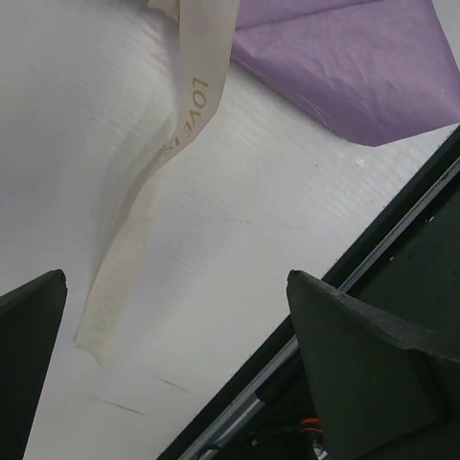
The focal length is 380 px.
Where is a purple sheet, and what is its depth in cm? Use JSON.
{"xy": [367, 66], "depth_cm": 18.3}
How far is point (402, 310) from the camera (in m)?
0.313
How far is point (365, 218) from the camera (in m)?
0.272
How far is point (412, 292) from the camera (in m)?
0.308
